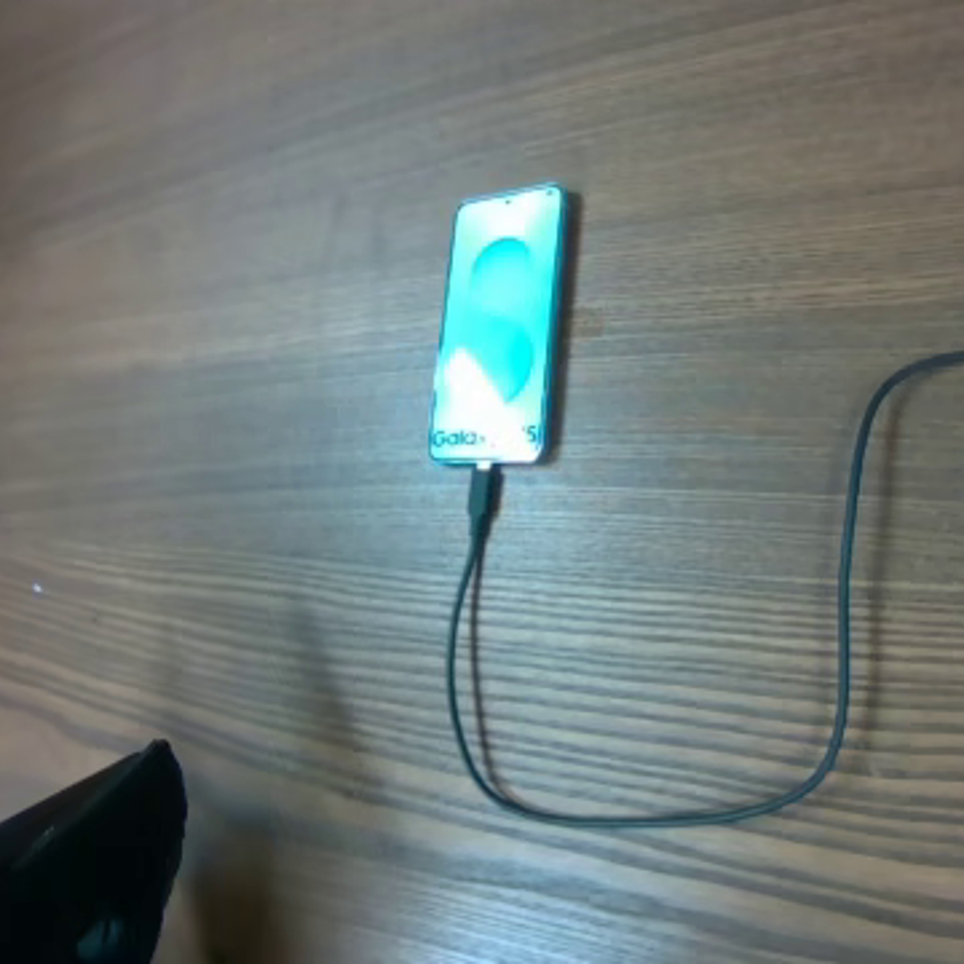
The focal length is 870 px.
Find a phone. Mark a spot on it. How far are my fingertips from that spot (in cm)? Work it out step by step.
Where the fingertips would meet: pixel (600, 798), depth ≈ 9.5 cm
Phone: pixel (512, 239), depth ≈ 45.2 cm
Forward = object depth − fingertip depth = 45.2 − 9.5 = 35.7 cm
Right of the fingertips ≈ -4.6 cm
Down from the fingertips ≈ -16.0 cm
Distance = √(forward² + right² + down²) = √(35.7² + (-4.6)² + (-16.0)²) = 39.4 cm
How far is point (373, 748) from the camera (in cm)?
43.8
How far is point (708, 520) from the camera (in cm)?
38.4
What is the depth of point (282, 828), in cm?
45.3
